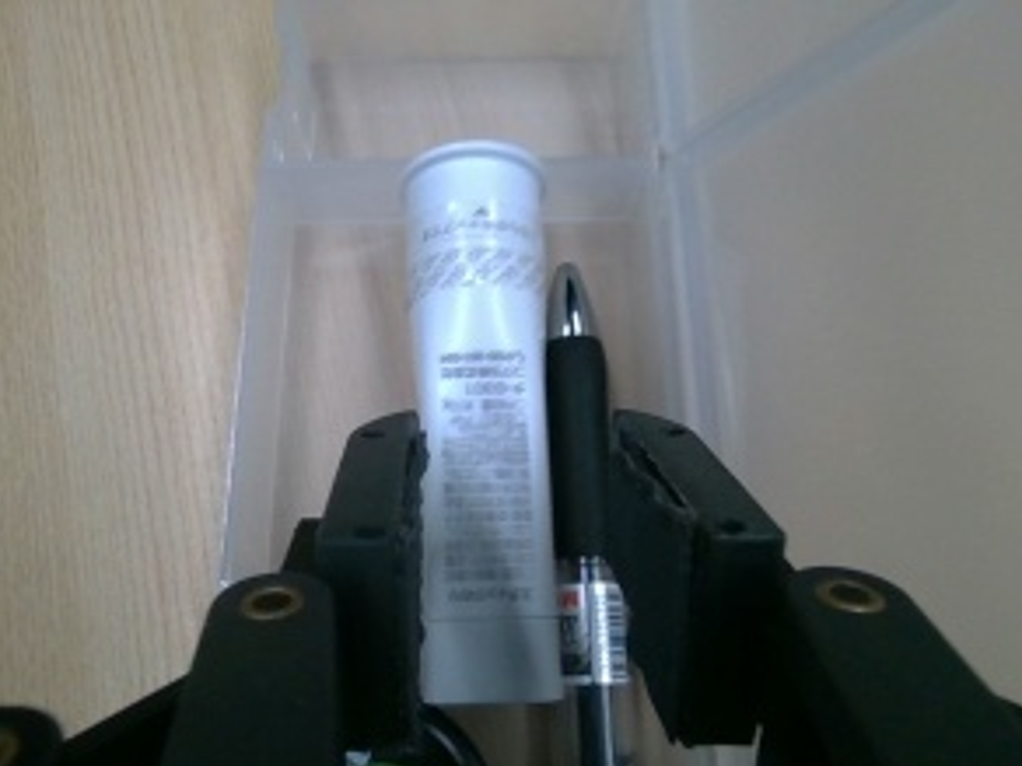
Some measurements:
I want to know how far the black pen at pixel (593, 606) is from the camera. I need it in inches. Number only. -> 3.8
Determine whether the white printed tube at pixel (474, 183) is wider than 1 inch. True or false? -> False
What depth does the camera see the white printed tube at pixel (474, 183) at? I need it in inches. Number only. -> 4.9
